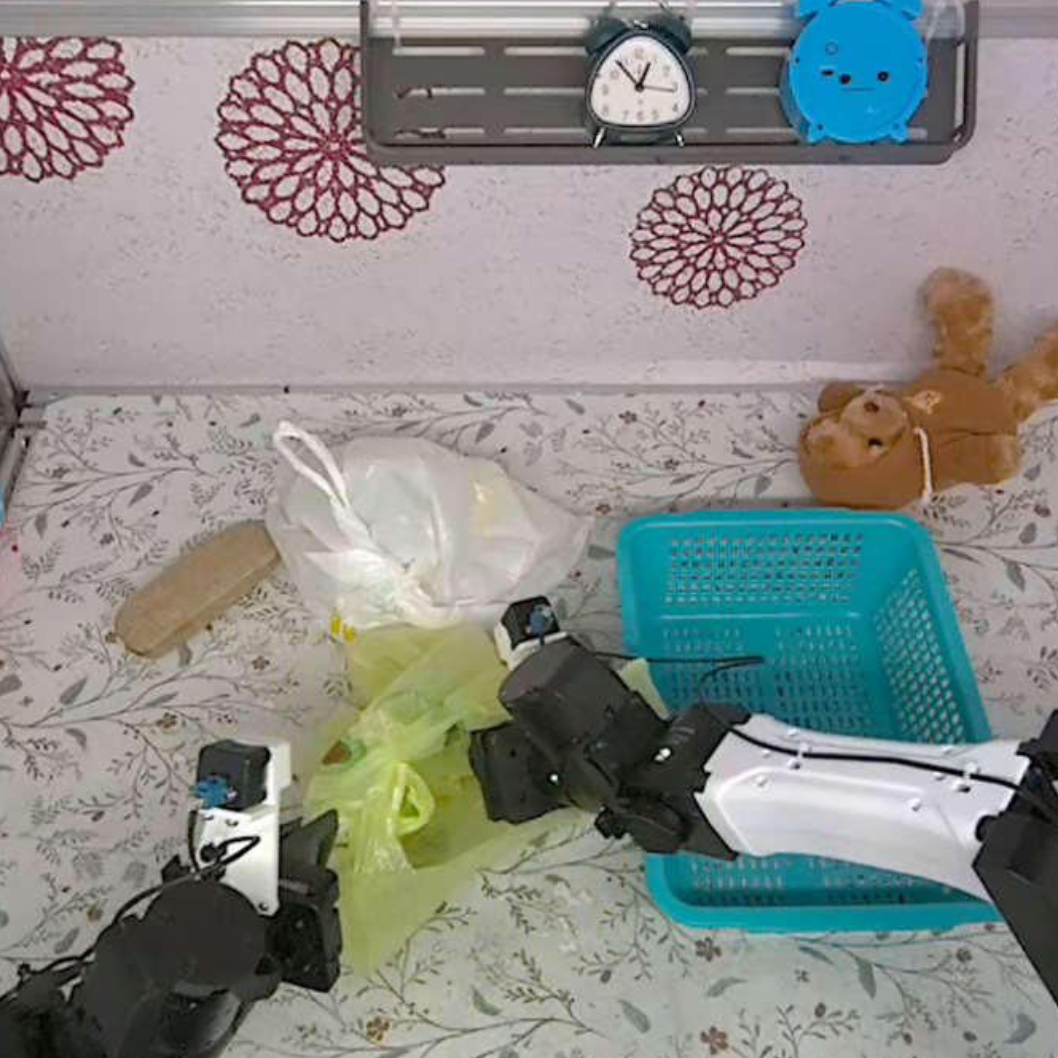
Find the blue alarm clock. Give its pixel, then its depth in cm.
(856, 56), 91.7 cm
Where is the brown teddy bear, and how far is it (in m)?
(867, 451), 1.075 m
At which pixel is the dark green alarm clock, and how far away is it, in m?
(639, 75), 0.915 m
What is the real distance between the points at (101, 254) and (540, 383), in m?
0.46
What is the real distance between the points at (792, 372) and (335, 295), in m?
0.49
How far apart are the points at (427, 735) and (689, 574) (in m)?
0.43
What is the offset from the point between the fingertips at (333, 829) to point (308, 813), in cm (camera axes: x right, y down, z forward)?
-1.2, -1.6, -2.3
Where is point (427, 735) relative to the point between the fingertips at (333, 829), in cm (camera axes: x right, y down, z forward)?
5.7, -5.5, 2.4
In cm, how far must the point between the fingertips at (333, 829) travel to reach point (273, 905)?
10.5
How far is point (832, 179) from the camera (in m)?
1.10
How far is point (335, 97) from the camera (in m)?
1.03
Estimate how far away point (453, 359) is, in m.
1.26
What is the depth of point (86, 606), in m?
1.07
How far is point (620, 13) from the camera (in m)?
0.94
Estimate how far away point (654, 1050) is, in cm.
83.1
